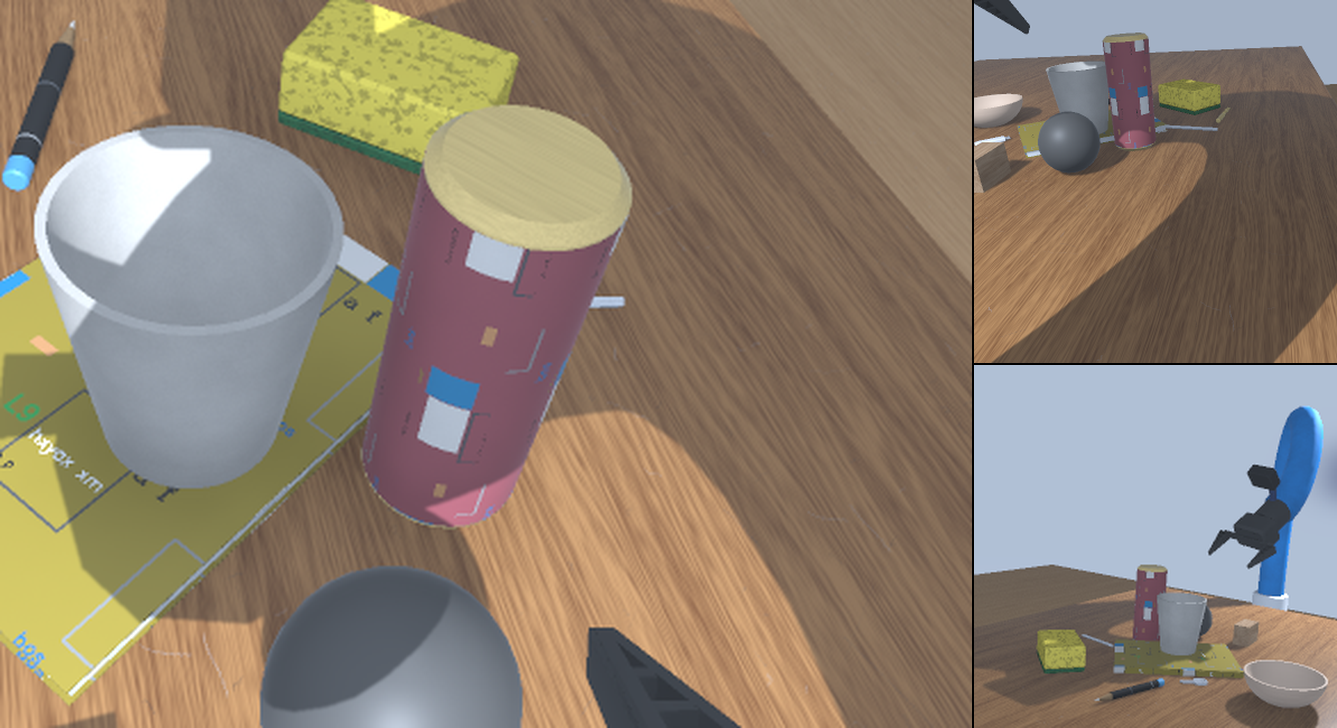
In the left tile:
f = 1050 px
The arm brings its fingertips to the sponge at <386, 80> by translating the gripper 2.6 centimeters to the right, 8.7 centimeters up and 31.1 centimeters forward.
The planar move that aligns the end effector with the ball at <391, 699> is 1.9 centimeters to the right and 5.3 centimeters down.
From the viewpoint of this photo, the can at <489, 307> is 26.2 centimeters away.
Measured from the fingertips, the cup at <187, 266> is 20.4 centimeters away.
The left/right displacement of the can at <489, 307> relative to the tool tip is 4.5 centimeters to the right.
